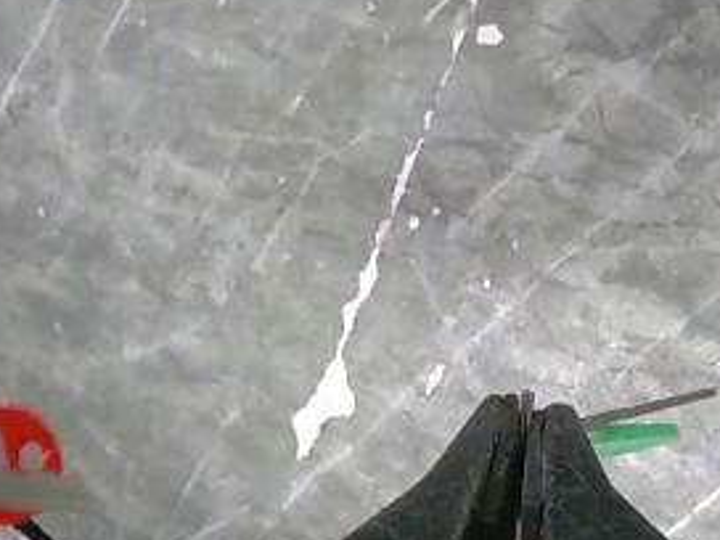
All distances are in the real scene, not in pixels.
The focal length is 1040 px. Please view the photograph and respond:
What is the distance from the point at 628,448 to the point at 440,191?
0.094 m

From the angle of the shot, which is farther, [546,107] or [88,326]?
[88,326]

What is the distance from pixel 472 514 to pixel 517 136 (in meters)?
0.207

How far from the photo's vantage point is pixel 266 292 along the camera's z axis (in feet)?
1.178

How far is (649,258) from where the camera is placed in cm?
27.1

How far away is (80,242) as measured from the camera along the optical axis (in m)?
0.416

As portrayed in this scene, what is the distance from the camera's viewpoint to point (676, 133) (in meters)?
0.264

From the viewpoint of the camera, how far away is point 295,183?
1.139ft

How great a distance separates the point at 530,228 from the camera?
0.293 meters

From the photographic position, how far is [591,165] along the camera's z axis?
11.03 inches

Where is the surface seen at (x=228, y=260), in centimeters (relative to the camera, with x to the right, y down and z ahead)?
(-4.3, -0.3, 36.9)

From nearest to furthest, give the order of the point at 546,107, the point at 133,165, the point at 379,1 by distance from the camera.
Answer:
the point at 546,107 → the point at 379,1 → the point at 133,165

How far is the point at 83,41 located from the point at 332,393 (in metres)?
0.165

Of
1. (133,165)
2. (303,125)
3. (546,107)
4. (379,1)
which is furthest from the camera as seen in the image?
(133,165)

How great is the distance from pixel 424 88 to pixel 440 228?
42 millimetres

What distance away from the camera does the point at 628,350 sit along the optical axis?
0.276 m

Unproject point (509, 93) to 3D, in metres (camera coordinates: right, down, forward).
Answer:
(0.043, -0.050, 0.295)

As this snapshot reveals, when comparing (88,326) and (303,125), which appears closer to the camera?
(303,125)

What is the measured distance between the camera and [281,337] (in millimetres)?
356

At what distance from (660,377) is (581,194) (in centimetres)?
5.5

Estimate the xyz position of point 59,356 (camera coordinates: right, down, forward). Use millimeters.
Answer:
(-113, 33, 430)

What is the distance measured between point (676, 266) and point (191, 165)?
7.11 inches

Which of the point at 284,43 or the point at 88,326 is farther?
the point at 88,326
